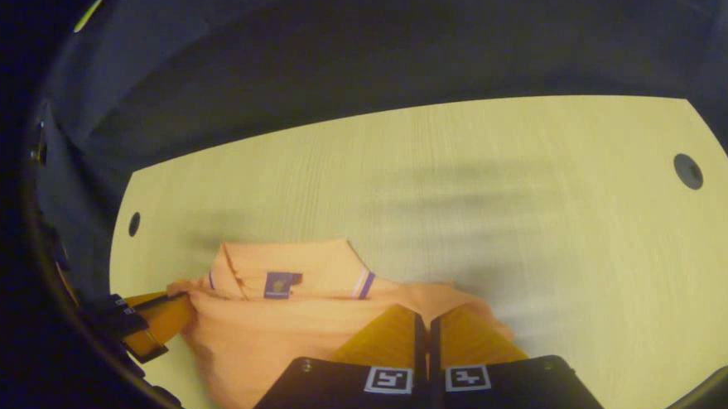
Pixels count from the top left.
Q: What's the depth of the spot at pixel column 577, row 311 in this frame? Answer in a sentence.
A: The estimated depth of the spot at pixel column 577, row 311 from the camera is 5.9in.
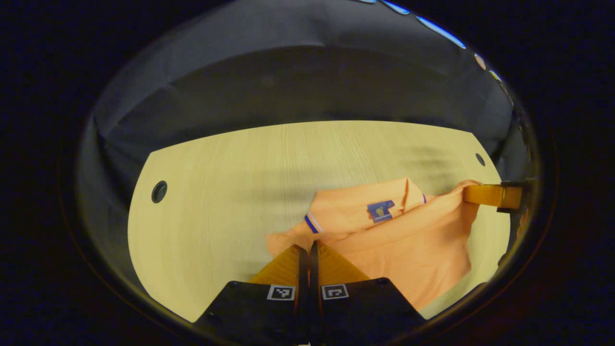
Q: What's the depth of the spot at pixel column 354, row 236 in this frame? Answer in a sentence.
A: The estimated depth of the spot at pixel column 354, row 236 from the camera is 6.8in.
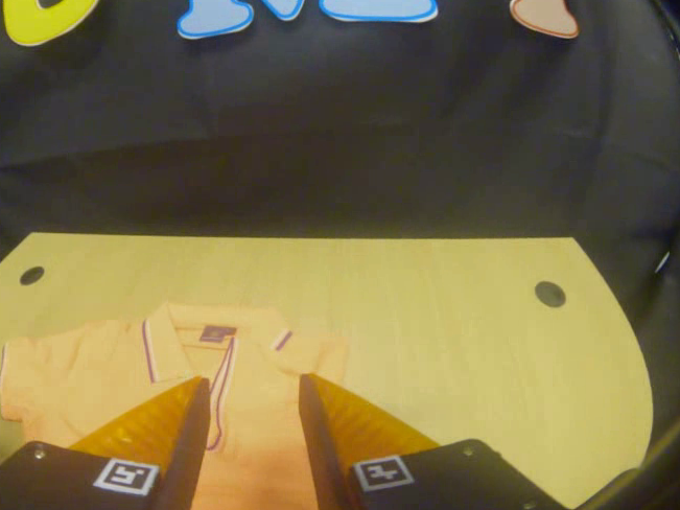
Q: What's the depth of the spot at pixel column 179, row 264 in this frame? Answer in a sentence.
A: The estimated depth of the spot at pixel column 179, row 264 from the camera is 18.7in.
